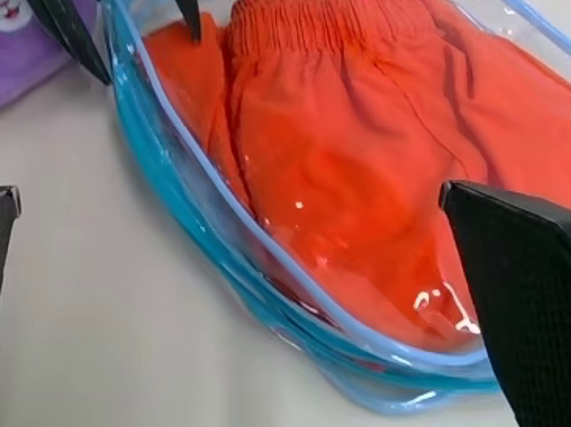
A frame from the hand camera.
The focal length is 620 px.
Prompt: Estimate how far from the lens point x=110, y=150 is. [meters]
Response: Looks like 0.269 m.

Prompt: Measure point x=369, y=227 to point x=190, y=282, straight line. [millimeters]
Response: About 70 mm apart.

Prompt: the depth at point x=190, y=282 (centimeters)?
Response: Roughly 23.4 cm from the viewpoint.

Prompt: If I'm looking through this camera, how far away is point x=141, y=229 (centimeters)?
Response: Point x=141, y=229 sits about 24.6 cm away.

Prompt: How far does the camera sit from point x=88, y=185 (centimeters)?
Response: About 25.9 cm.

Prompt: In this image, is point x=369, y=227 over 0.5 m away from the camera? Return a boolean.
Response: false

